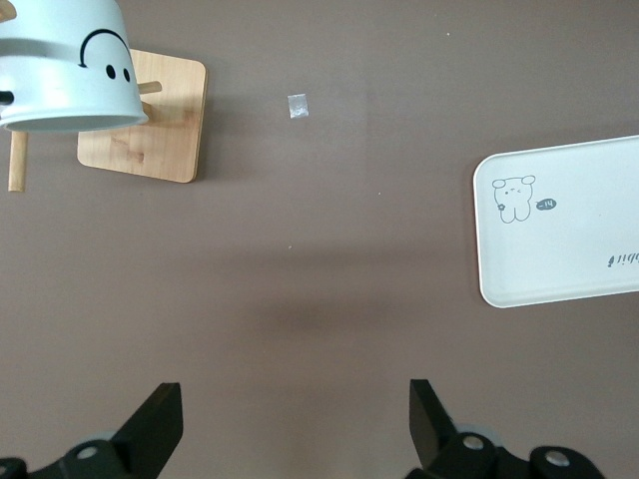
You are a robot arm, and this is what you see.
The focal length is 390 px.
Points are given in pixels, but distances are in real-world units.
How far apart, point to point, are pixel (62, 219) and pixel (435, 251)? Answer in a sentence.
The vector from pixel (62, 219) to pixel (435, 251) has a length of 535 mm.
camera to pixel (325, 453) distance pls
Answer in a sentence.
Along the camera's viewing axis, pixel (325, 453) is 608 mm out.
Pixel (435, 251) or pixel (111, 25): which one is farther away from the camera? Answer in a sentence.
Measured from the camera, the farther of pixel (435, 251) and pixel (111, 25) is pixel (435, 251).
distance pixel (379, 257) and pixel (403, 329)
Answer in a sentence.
A straight line from pixel (379, 257) to pixel (403, 329) would be 115 mm long.
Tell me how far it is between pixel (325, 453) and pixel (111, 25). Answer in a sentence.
The 3D distance between pixel (325, 453) and pixel (111, 25) comes to 611 mm.
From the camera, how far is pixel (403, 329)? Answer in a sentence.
Pixel (403, 329) has a depth from the camera of 571 mm.
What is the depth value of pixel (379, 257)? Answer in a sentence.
The z-distance from the camera to pixel (379, 257) is 553 mm.
